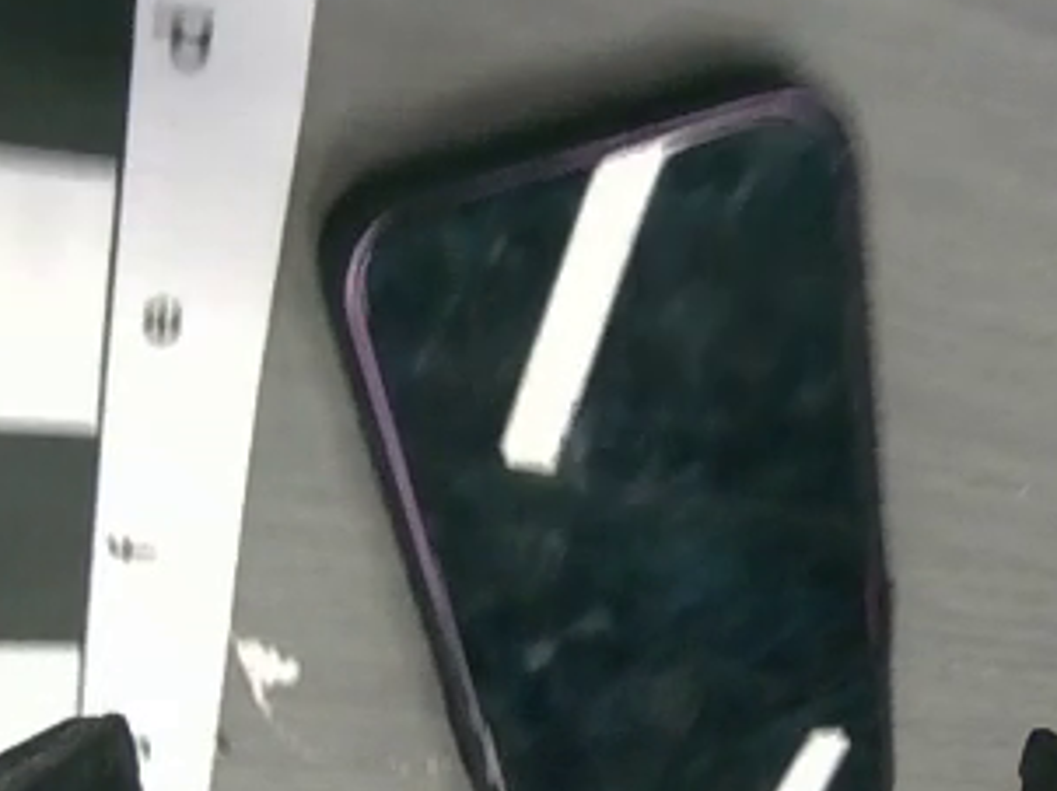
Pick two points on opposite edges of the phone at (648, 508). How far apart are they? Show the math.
Real size ≈ 7.6 cm
Endpoints: (410, 576), (874, 444)
Size in pixels = √((874 − 410)² + (576 − 444)²) = 482 px
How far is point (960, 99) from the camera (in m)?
0.220
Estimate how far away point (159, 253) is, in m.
0.194
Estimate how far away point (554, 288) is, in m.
0.207
